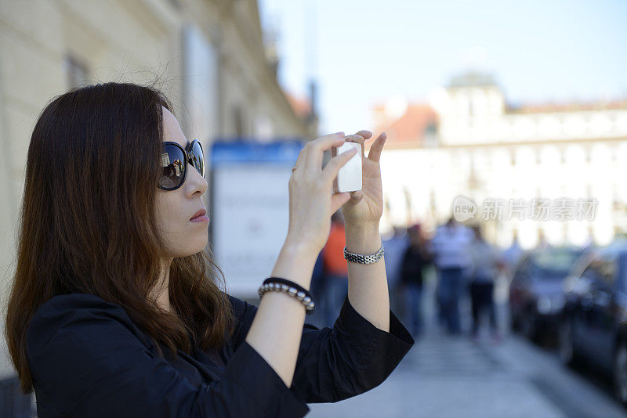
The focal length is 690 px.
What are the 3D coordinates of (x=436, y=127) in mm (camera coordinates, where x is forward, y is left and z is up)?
(70938, -12752, 8461)

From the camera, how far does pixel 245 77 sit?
59.0 feet

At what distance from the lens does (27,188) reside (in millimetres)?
1558

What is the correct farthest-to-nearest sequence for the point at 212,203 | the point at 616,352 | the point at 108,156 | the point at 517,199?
the point at 212,203 > the point at 616,352 > the point at 517,199 > the point at 108,156

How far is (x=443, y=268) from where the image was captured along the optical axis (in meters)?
10.7

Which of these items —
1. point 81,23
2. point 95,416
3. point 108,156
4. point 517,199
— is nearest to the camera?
point 95,416

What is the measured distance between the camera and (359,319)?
1696 mm

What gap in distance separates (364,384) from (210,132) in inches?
472

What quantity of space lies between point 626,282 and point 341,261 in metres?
3.99

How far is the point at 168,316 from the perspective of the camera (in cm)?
153

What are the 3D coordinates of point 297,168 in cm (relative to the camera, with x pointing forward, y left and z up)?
(131, 3, 8)

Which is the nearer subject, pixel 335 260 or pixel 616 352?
pixel 616 352

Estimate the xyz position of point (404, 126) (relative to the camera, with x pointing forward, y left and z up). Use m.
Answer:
(78.38, -10.42, 9.44)

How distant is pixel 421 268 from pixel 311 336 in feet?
30.5

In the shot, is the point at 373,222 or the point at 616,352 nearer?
the point at 373,222

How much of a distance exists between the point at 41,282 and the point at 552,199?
4.87m

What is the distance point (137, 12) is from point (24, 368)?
28.8ft

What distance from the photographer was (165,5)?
10.4m

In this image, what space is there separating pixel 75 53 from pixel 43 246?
22.7 feet

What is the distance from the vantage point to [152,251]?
4.99 ft

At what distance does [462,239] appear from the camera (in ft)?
34.6

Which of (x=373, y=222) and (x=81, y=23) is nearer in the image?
(x=373, y=222)

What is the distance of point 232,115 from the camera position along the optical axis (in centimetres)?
1627
